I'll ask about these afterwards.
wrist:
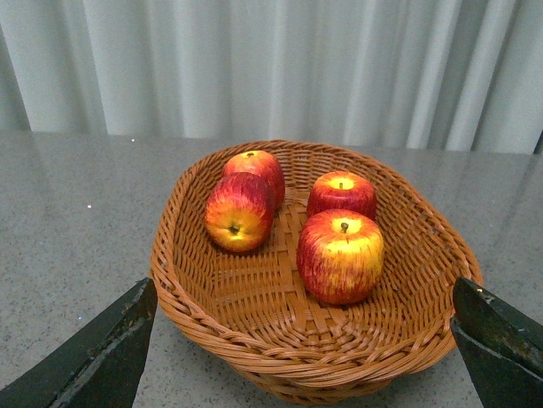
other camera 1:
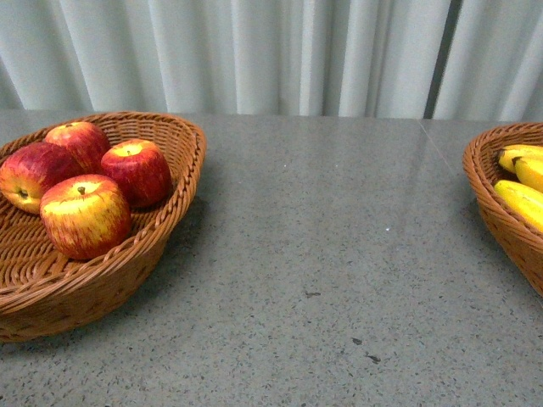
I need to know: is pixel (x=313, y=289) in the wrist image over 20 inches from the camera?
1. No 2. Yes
1.
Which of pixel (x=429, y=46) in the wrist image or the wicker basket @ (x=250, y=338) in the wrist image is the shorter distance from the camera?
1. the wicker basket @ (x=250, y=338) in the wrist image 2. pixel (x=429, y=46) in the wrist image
1.
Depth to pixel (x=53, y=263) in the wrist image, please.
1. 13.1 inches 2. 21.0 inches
1.
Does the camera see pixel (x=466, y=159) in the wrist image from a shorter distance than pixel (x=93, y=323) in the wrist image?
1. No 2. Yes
1.
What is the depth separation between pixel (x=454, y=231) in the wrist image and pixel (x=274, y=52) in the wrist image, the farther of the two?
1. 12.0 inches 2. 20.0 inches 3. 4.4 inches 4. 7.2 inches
1.
